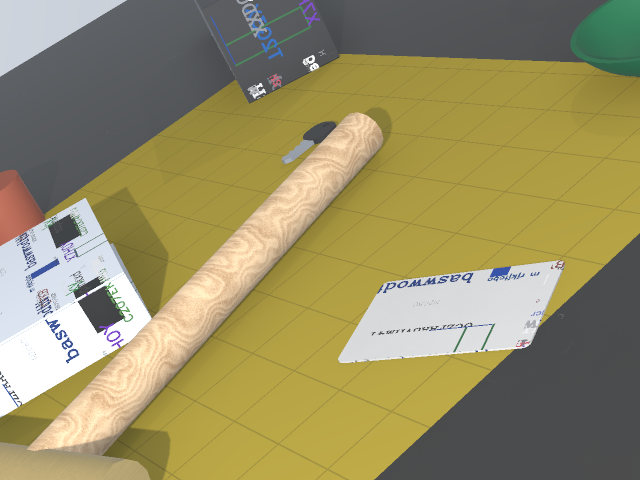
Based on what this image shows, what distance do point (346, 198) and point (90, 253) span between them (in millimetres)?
133

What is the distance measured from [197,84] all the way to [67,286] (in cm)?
33.6

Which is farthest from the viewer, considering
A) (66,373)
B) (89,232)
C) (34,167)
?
(34,167)

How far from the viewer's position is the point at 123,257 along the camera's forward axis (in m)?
0.698

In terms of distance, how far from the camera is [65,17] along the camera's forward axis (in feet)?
11.917

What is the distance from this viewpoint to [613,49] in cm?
63.1

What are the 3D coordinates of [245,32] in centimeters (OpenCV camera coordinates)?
(-4.8, -13.4, 80.7)

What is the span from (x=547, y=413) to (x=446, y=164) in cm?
21.9

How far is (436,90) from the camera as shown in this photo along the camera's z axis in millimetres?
706

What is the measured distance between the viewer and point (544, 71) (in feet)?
2.178

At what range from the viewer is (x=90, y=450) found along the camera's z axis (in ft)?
1.672

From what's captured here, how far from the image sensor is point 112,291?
1.951ft

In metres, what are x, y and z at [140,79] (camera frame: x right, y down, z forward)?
(-0.143, -0.128, 0.991)

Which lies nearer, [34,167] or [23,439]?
[23,439]

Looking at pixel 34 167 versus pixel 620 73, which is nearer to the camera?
pixel 620 73

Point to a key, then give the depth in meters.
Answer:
(310,139), 0.717 meters

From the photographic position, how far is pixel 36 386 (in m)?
0.598

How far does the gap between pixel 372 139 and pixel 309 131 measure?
84 mm
